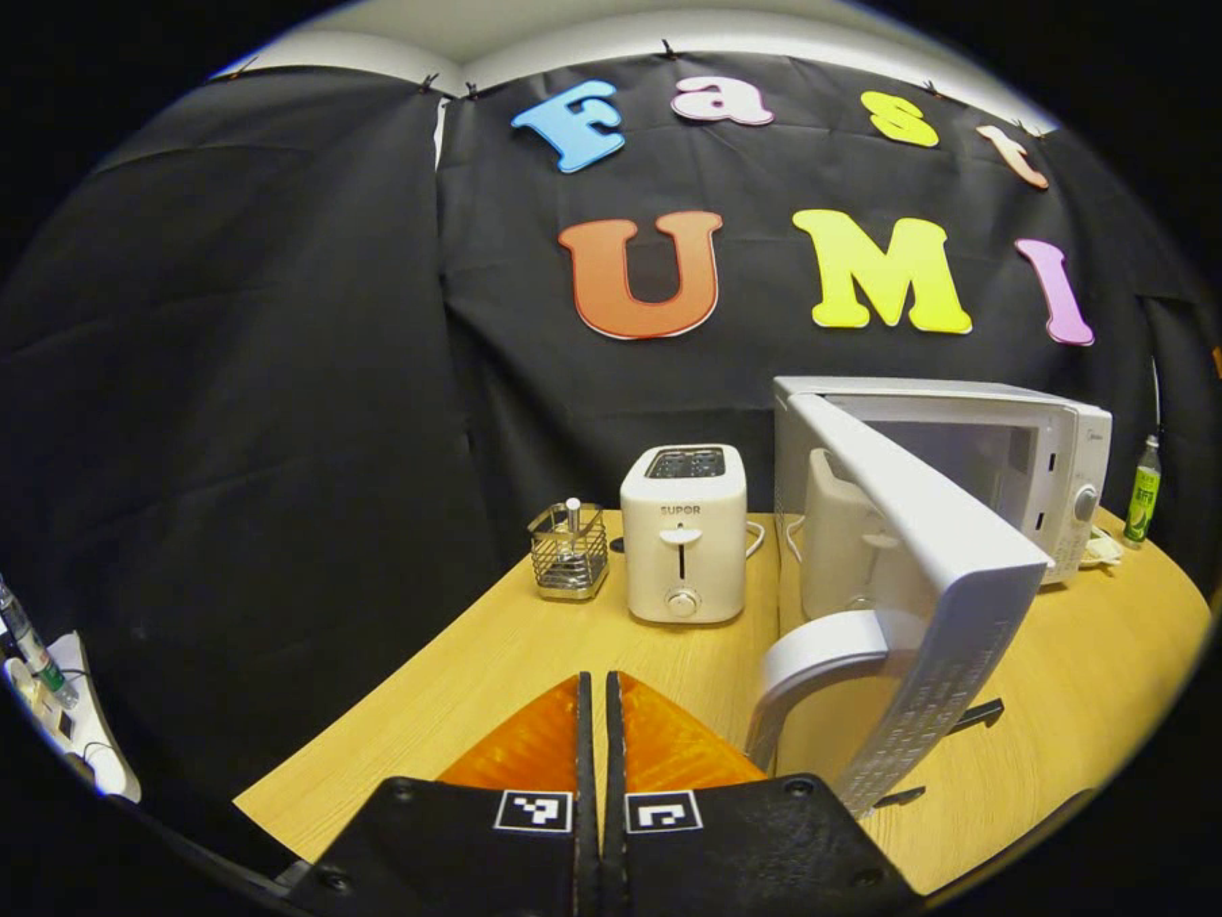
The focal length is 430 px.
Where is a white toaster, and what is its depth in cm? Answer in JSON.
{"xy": [686, 484], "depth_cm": 38.5}
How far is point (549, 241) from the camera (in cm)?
69.1
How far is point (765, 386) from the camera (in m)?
0.701
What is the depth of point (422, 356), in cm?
69.7
